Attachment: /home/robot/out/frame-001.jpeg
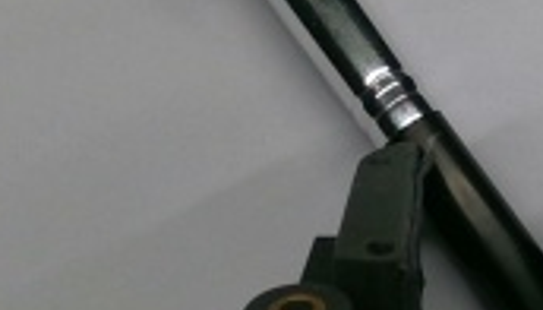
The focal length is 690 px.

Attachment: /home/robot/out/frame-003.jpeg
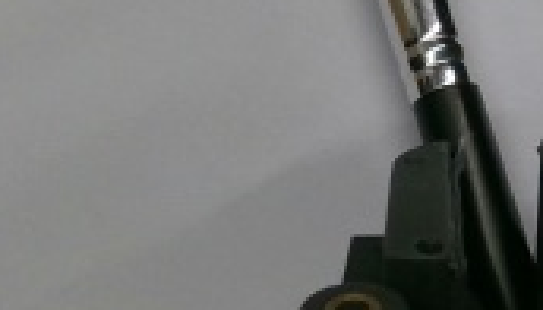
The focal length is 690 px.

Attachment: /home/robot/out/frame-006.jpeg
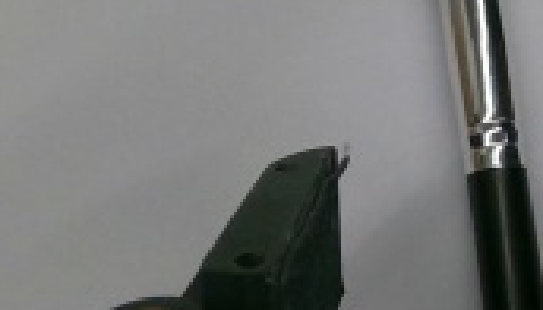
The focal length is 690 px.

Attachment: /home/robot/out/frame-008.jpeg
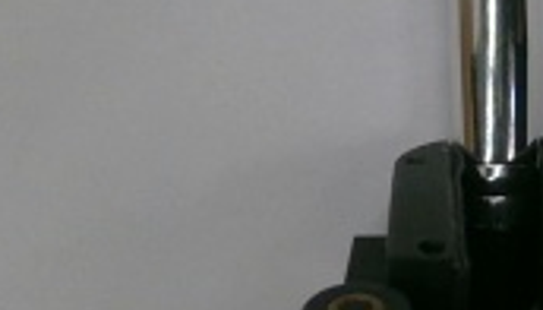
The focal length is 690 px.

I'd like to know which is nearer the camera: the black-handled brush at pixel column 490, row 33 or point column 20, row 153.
The black-handled brush at pixel column 490, row 33
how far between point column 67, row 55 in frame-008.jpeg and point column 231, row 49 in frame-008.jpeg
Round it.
3 cm
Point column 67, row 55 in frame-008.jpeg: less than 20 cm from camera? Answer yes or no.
Yes
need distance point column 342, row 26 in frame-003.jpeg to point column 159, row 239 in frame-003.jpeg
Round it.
5 cm
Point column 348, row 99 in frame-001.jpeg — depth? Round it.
11 cm
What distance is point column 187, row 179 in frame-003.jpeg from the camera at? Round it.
12 cm
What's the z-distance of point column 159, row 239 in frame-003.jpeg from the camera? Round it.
12 cm
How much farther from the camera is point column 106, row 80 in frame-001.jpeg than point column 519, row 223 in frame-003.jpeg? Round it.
3 cm
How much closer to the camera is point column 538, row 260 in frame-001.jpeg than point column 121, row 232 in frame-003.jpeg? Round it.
4 cm
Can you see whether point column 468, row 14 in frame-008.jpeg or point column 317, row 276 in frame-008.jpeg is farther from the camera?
Point column 317, row 276 in frame-008.jpeg
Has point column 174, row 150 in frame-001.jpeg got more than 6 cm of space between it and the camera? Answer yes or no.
Yes
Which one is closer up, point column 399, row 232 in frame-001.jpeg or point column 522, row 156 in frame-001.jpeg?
Point column 399, row 232 in frame-001.jpeg
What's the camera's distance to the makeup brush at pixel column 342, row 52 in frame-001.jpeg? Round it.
10 cm
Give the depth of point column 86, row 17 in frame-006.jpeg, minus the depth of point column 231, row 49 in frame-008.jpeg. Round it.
5 cm
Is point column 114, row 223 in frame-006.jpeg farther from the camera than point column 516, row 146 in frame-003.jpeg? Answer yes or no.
Yes
